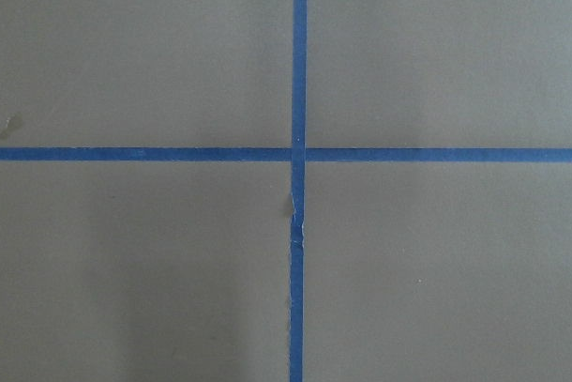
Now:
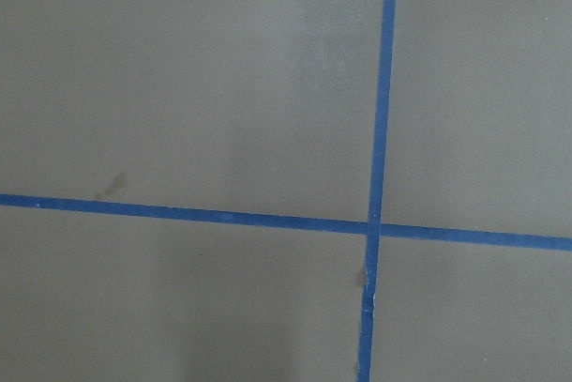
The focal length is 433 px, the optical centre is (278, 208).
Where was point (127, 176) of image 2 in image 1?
[23, 117]
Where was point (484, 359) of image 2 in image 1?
[419, 281]
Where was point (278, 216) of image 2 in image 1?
[195, 148]
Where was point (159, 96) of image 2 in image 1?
[50, 22]
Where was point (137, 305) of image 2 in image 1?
[49, 257]
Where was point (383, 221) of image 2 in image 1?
[307, 145]
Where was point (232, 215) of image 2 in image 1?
[144, 151]
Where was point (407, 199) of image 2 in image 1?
[332, 119]
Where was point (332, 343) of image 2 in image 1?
[262, 279]
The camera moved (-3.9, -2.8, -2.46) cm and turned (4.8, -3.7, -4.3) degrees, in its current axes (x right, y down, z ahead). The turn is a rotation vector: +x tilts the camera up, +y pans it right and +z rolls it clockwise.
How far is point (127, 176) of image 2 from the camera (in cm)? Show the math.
In image 1: (23, 117)
Lens distortion: small
With the camera's turn undone = (23, 117) rotated by (-4.8, 3.7, 4.3) degrees = (69, 140)
Parallax in x = 69 - 127 = -58 px
Pixels from centre = 69 - 278 = -209 px
Depth = (focal length * move right - pixels from centre * move ahead) / parallax = (433 * (-3.9) - (-209) * (-2.46)) / (-58) = (-1688.7 - 514.14) / (-58) = -2202.84 / (-58) = 38.0 cm
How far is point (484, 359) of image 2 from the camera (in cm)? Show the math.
In image 1: (419, 281)
Lens distortion: small
With the camera's turn undone = (419, 281) rotated by (-4.8, 3.7, 4.3) degrees = (446, 333)
Parallax in x = 446 - 484 = -38 px
Pixels from centre = 446 - 278 = 168 px
Depth = (focal length * move right - pixels from centre * move ahead) / parallax = (433 * (-3.9) - 168 * (-2.46)) / (-38) = (-1688.7 - (-413.28)) / (-38) = -1275.42 / (-38) = 33.6 cm
